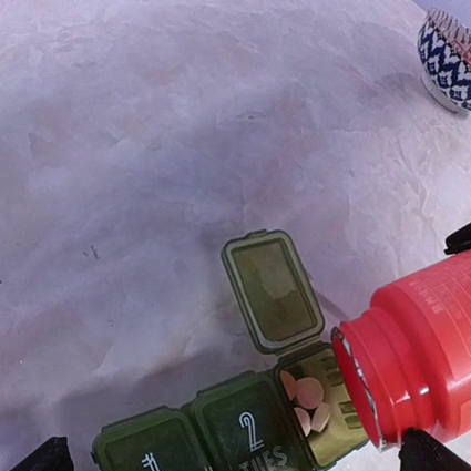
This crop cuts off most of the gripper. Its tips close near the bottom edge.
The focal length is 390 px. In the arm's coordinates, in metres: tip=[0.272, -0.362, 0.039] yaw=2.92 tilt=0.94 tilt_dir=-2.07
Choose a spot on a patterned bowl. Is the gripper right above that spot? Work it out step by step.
Patterned bowl: at (466, 77)
Where the gripper would land: (226, 459)
Offset right in the picture ≈ 0.183 m
Offset up in the picture ≈ 0.230 m
Picture right, in the arm's axes = (cos(yaw), sin(yaw)) = (cos(2.92), sin(2.92)) = (-0.976, 0.220)
Picture up, in the arm's axes = (-sin(yaw), cos(yaw)) = (-0.220, -0.976)
Move = offset right × picture right + offset up × picture up = 0.183 × (-0.976, 0.220) + 0.230 × (-0.220, -0.976) = (-0.229, -0.184) m
Goal = tip + move = (0.272, -0.362) + (-0.229, -0.184) = (0.043, -0.546) m
Distance to move = √((-0.229)² + (-0.184)²) = 0.294 m
Lined up (within 0.02 m)? 0.294 ≥ 0.02, so no
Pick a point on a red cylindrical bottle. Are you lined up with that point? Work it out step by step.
Red cylindrical bottle: at (453, 342)
Where the gripper would land: (226, 459)
Offset right in the picture ≈ 0.040 m
Offset up in the picture ≈ 0.023 m
Picture right, in the arm's axes = (cos(yaw), sin(yaw)) = (cos(2.92), sin(2.92)) = (-0.976, 0.220)
Picture up, in the arm's axes = (-sin(yaw), cos(yaw)) = (-0.220, -0.976)
Move = offset right × picture right + offset up × picture up = 0.040 × (-0.976, 0.220) + 0.023 × (-0.220, -0.976) = (-0.044, -0.014) m
Goal = tip + move = (0.272, -0.362) + (-0.044, -0.014) = (0.228, -0.376) m
Distance to move = √((-0.044)² + (-0.014)²) = 0.046 m
Lined up (within 0.02 m)? 0.046 ≥ 0.02, so no
